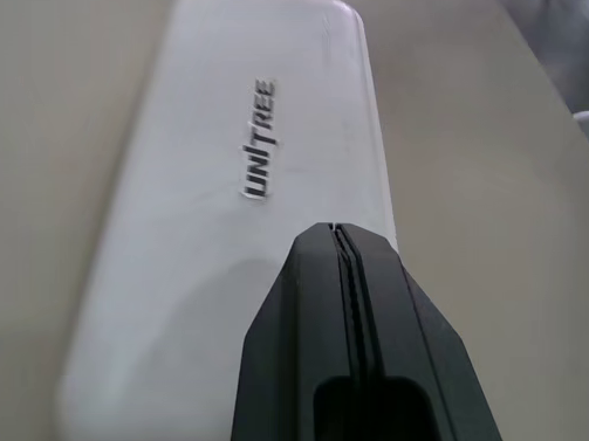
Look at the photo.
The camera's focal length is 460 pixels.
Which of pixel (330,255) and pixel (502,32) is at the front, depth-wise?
pixel (330,255)
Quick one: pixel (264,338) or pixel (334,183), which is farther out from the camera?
pixel (334,183)
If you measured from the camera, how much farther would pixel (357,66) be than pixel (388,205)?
0.032 m
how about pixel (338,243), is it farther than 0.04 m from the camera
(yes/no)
yes
